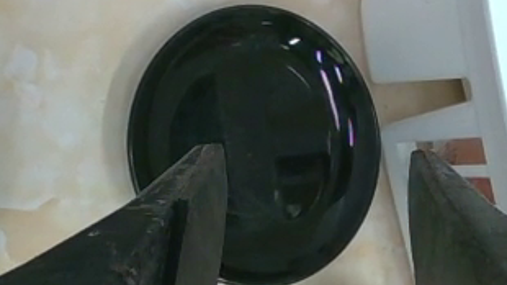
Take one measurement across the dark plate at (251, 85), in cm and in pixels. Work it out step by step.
True size ≈ 14.9 cm
Edge pixels: (167, 42), (351, 237)
Size in pixels = √((351 − 167)² + (237 − 42)²) = 268 px
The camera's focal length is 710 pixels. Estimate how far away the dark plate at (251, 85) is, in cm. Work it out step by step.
Distance from the camera = focal length × true size ÷ size in pixels = 710 × 14.9 ÷ 268 = 39.5 cm
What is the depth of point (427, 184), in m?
0.119
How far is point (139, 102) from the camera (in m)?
0.347
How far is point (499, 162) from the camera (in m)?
0.323
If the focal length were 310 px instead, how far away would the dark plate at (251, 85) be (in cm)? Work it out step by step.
Distance from the camera = focal length × true size ÷ size in pixels = 310 × 14.9 ÷ 268 = 17.2 cm
